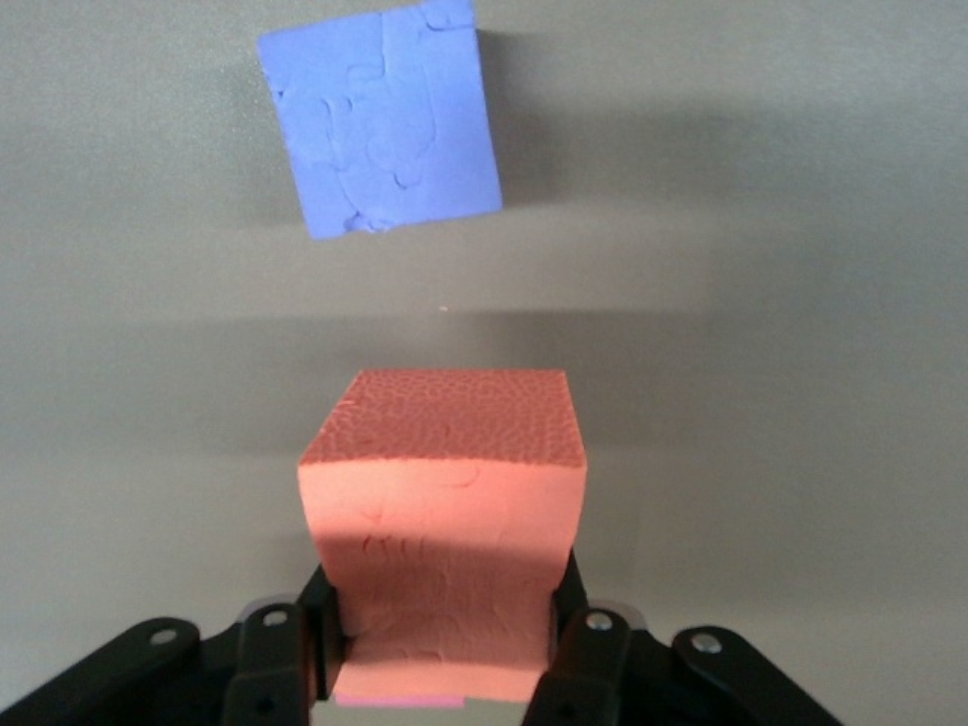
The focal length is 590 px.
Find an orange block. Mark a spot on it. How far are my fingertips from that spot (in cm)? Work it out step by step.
Where the fingertips would meet: at (452, 591), depth ≈ 16.4 cm
Orange block: at (442, 477), depth ≈ 12.1 cm
Forward = object depth − fingertip depth = 12.1 − 16.4 = -4.3 cm
Right of the fingertips ≈ 0.1 cm
Down from the fingertips ≈ -4.0 cm
Total distance = √(forward² + right² + down²) = √((-4.3)² + 0.1² + (-4.0)²) = 5.9 cm
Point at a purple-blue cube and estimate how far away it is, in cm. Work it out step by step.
Position in the image: (378, 91)
Edges: (283, 135), (484, 102)
Apparent span = √((484 − 283)² + (135 − 102)²) = 204 px
Real span ≈ 6.0 cm
Distance = focal length × real span / apparent span = 590 × 6.0 / 204 = 17.4 cm
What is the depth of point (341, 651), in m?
0.14
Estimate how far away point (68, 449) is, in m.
0.28
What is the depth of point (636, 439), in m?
0.28
